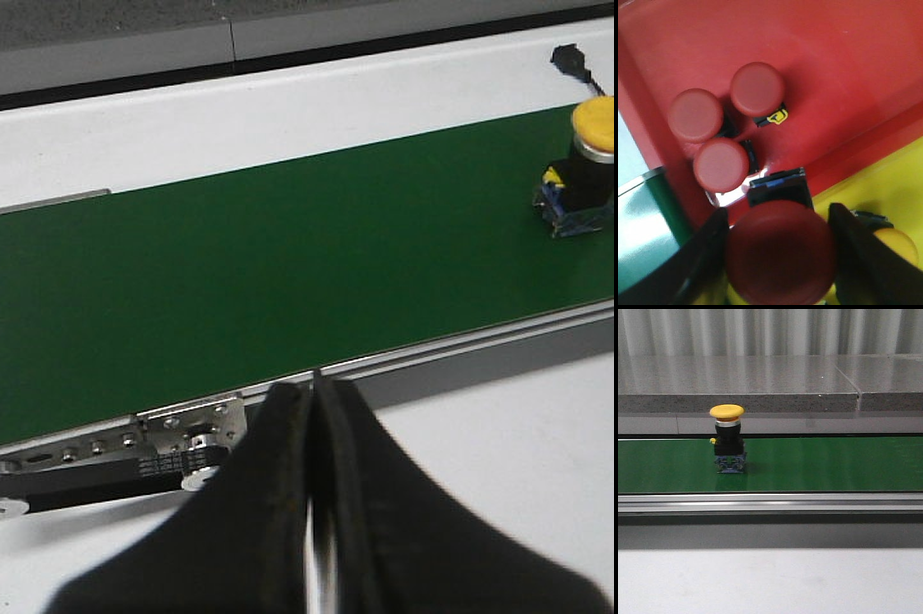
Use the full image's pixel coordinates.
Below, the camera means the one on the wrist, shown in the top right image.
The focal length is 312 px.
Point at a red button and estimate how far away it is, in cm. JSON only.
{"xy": [782, 250], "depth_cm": 9.3}
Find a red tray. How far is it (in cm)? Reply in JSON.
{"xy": [861, 70], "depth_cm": 29.1}
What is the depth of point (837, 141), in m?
0.29
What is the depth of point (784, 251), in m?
0.09
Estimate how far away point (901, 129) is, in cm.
25.9
